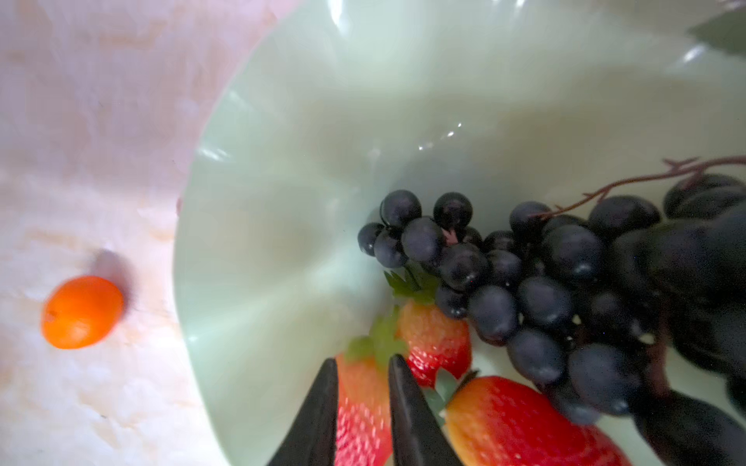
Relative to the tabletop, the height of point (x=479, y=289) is 5.1 cm.
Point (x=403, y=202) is 3.7 cm above the tabletop.
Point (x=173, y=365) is 0.0 cm above the tabletop.
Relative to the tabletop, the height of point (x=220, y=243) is 5.6 cm.
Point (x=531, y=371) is 5.7 cm above the tabletop.
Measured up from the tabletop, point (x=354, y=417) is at 6.3 cm.
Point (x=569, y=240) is 5.7 cm above the tabletop.
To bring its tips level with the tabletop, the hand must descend 6.7 cm.
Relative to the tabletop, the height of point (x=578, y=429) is 5.5 cm.
